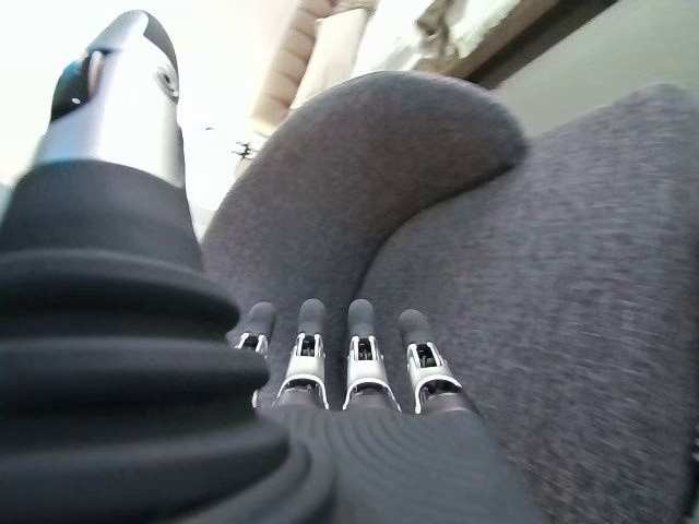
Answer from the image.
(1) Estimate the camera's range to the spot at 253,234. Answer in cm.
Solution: 76.0 centimetres.
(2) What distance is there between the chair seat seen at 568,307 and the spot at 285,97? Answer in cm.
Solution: 218.7 centimetres.
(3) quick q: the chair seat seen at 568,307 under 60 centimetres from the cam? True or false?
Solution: True.
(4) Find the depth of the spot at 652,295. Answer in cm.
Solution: 28.9 centimetres.
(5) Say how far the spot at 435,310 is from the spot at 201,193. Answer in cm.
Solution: 166.5 centimetres.
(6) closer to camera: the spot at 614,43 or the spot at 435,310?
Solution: The spot at 435,310.
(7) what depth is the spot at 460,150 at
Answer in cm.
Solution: 54.0 centimetres.
